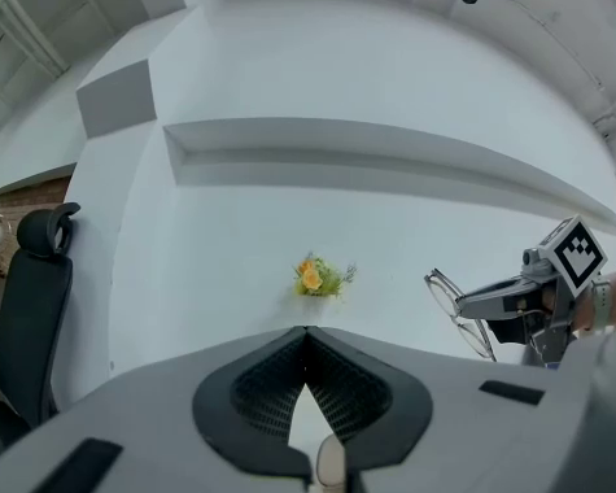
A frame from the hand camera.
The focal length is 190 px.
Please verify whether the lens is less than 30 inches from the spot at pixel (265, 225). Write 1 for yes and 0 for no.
1

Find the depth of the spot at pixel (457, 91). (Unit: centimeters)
55.9 centimeters.

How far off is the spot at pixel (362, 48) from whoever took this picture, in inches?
22.6 inches.

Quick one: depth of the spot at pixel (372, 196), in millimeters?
642 millimeters.

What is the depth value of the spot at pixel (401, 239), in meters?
0.622 meters.

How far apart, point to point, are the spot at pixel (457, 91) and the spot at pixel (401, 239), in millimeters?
698 millimeters.

